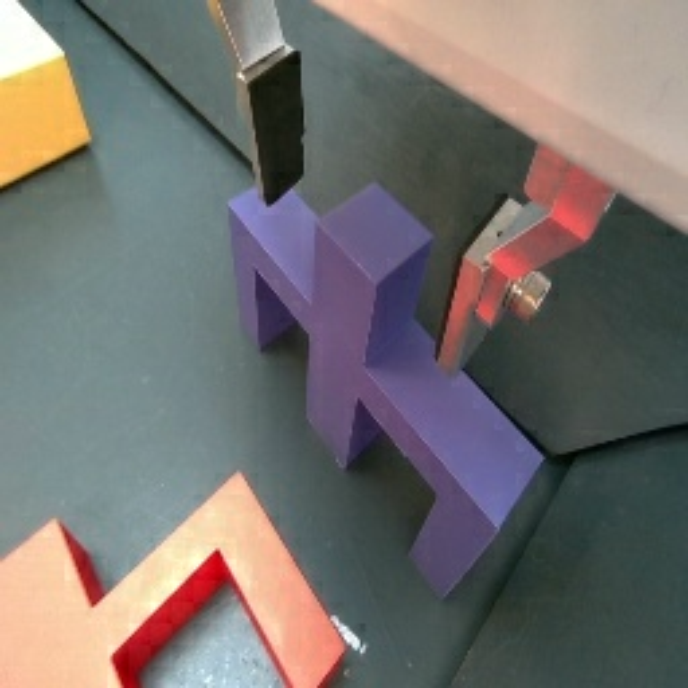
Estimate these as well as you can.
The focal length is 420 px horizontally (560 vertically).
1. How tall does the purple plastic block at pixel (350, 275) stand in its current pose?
10.1cm
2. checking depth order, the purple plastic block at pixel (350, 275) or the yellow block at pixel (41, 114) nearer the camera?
The purple plastic block
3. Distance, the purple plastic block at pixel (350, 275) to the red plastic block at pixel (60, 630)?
13.7cm
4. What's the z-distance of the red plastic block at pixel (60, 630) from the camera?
14.4cm
